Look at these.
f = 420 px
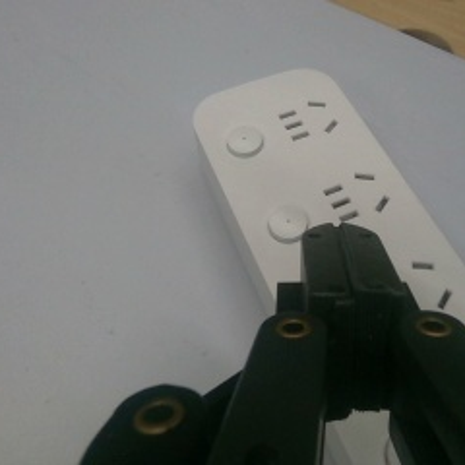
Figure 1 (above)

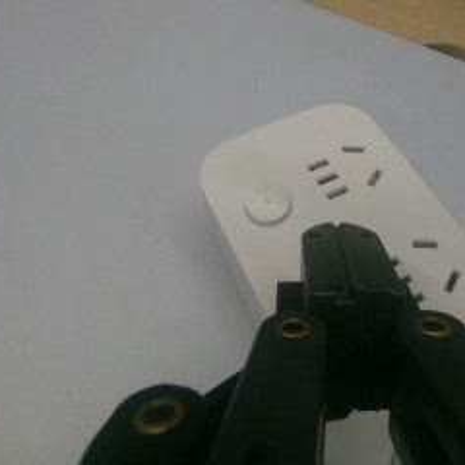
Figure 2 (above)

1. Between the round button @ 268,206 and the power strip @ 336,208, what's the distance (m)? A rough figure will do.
0.02
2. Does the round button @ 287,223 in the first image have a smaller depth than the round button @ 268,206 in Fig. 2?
No.
